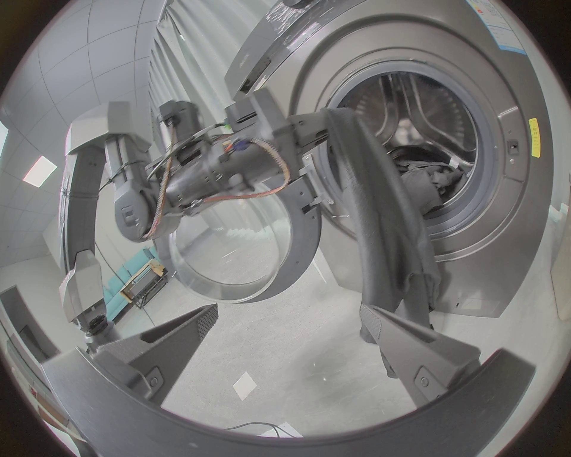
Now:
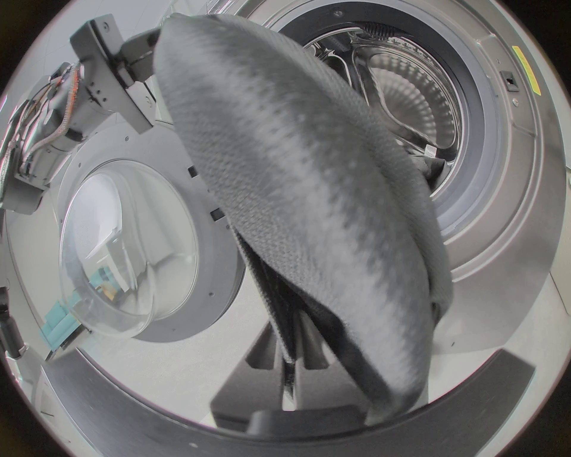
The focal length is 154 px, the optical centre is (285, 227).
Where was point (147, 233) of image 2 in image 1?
[253, 225]
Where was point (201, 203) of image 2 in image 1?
[295, 202]
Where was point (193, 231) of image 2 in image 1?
[289, 222]
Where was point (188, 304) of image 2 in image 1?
[279, 271]
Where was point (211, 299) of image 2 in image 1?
[297, 266]
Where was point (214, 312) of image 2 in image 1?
[296, 275]
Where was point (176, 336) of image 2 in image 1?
[265, 295]
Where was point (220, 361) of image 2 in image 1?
[281, 315]
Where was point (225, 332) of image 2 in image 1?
[282, 293]
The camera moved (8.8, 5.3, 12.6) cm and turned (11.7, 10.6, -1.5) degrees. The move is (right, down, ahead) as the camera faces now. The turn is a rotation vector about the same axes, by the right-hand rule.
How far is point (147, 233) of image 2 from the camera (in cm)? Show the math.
In image 1: (253, 225)
Lens distortion: too large to triangulate
Estimated depth ~ 19.9 cm
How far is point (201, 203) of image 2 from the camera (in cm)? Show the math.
In image 1: (295, 202)
Lens distortion: too large to triangulate
Estimated depth ~ 21.9 cm
